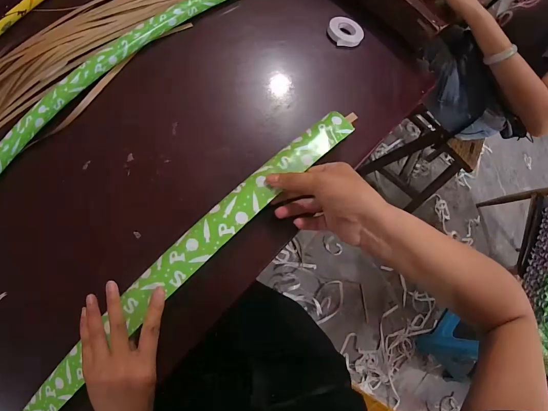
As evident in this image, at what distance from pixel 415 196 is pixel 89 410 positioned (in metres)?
1.164

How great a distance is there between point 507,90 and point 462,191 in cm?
110.4

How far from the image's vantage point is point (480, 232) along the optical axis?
134.9 cm

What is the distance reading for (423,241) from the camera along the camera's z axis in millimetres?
269

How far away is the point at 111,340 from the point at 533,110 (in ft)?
2.172

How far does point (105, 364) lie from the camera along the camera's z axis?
225 mm

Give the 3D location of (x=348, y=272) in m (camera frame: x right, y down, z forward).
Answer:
(0.287, 0.258, 1.177)

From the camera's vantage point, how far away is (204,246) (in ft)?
0.979

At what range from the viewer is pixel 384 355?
1.112 metres

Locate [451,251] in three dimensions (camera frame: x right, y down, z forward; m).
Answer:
(0.169, 0.042, 0.266)

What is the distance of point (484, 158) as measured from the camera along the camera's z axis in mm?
1473

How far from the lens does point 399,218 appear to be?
27.3cm

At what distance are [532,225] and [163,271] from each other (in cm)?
128.2

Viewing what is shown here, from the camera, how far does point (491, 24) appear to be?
1.178 feet

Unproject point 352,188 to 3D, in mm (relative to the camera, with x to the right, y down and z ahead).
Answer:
(71, -16, 284)

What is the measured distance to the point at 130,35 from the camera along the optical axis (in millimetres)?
338
